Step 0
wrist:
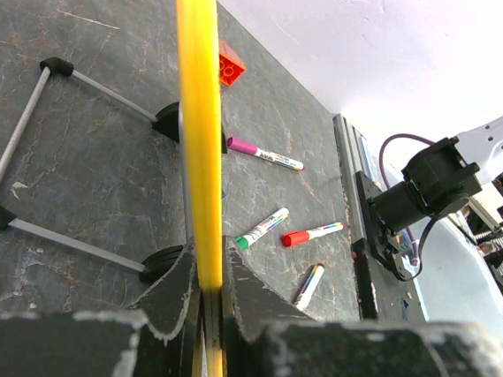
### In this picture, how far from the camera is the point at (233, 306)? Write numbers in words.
eight centimetres

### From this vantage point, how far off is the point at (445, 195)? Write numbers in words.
fifty-three centimetres

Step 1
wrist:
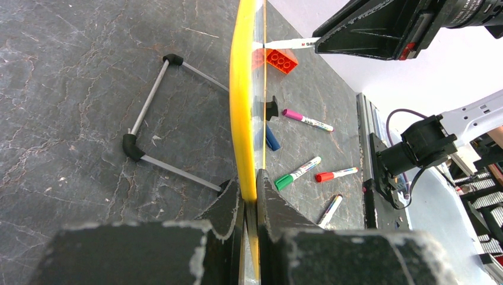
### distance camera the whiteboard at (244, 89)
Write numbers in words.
eight centimetres

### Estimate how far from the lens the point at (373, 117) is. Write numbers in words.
seventy-five centimetres

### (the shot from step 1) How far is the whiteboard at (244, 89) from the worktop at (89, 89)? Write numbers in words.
twenty-one centimetres

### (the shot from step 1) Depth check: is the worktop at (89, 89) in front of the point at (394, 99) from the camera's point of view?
yes

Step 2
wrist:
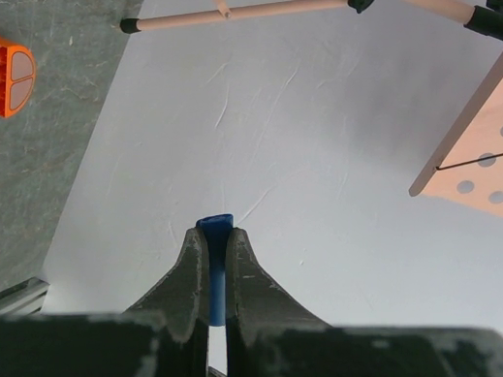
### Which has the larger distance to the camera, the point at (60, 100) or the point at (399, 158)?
the point at (399, 158)

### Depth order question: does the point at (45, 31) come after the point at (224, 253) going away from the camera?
yes

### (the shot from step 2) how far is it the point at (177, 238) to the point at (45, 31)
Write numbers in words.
thirty-five centimetres

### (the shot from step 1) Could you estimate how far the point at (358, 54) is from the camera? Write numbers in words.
twenty-seven centimetres

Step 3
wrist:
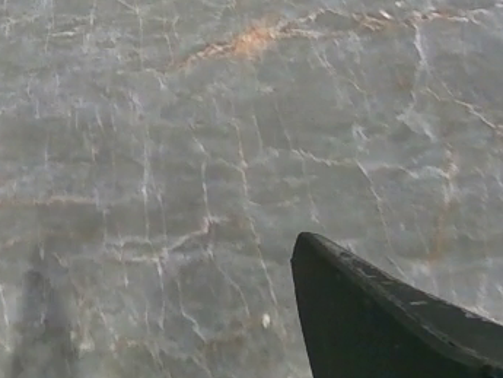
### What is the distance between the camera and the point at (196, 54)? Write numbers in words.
twenty-four centimetres

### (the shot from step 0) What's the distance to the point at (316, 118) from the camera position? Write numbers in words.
seventy centimetres

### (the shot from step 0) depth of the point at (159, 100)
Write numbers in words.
thirty-six centimetres

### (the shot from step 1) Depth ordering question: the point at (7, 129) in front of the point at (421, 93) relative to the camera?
yes

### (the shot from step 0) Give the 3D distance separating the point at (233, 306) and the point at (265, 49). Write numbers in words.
seventy centimetres

